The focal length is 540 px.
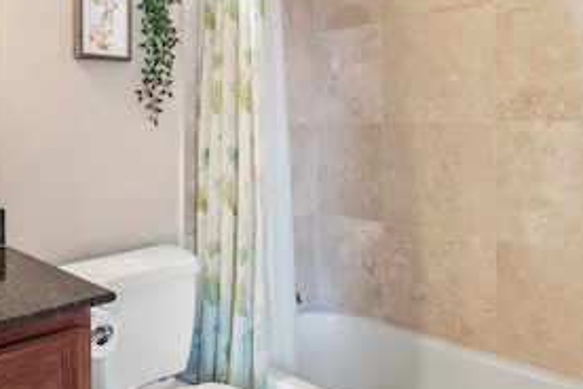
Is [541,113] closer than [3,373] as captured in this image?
No

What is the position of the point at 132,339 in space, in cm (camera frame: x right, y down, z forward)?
(-47, 41, 150)

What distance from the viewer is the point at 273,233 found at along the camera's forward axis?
6.12 ft

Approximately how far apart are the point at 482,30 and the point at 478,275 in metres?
0.85

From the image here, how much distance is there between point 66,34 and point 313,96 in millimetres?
1169

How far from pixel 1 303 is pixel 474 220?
1655mm

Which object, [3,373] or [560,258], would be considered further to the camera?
[560,258]

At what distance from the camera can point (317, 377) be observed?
2371 millimetres

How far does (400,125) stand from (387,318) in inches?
30.1

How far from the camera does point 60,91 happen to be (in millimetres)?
1516

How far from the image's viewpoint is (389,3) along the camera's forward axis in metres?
2.20

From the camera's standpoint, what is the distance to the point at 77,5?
1526 millimetres

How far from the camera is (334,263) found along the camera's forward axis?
2449 mm

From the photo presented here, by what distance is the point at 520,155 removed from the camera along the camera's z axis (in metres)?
2.00

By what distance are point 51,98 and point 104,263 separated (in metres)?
0.53

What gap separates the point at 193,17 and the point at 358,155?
34.9 inches

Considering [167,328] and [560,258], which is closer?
[167,328]

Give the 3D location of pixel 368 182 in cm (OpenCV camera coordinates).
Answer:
(28, -6, 232)

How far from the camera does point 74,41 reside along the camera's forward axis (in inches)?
60.3

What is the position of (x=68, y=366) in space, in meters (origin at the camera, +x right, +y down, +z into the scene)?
(-0.42, 0.32, 0.96)

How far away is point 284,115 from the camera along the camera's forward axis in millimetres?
1853

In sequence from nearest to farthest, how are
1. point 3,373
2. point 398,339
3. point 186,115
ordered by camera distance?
point 3,373, point 186,115, point 398,339

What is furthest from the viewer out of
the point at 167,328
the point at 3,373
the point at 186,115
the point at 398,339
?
the point at 398,339
